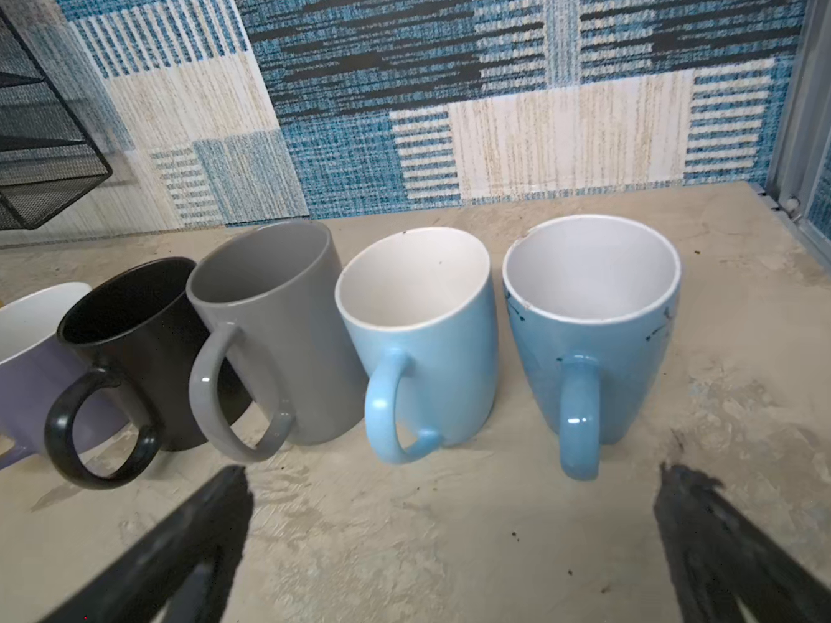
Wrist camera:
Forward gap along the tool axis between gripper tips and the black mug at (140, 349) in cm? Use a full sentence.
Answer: Only counting the approach direction, the black mug at (140, 349) is forward of the fingertip plane by 13.2 cm.
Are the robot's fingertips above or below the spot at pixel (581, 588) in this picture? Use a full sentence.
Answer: The robot's fingertips appear above the spot at pixel (581, 588) in the picture.
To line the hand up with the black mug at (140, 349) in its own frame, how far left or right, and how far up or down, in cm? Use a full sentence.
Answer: The sideways and vertical offset from the gripper's axis to the black mug at (140, 349) is 17.8 cm to the left and 6.6 cm down.
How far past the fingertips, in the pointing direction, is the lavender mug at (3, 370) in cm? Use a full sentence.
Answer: Along where the gripper points, the separation between its tips and the lavender mug at (3, 370) is 13.6 cm.
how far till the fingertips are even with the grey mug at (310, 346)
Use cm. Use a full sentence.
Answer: Ignoring sideways offset, the grey mug at (310, 346) is ahead of the fingertips along the approach axis by 12.5 cm.
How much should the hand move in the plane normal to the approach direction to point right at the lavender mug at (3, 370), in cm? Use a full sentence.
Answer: To line the gripper up with the lavender mug at (3, 370) in its own frame, it should move 26.7 cm to the left and 8.3 cm down.
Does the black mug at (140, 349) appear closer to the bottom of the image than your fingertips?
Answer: No.
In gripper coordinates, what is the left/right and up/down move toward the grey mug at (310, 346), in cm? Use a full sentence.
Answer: To center the grey mug at (310, 346) on the tool axis, the gripper moves 7.8 cm to the left and 5.9 cm down.
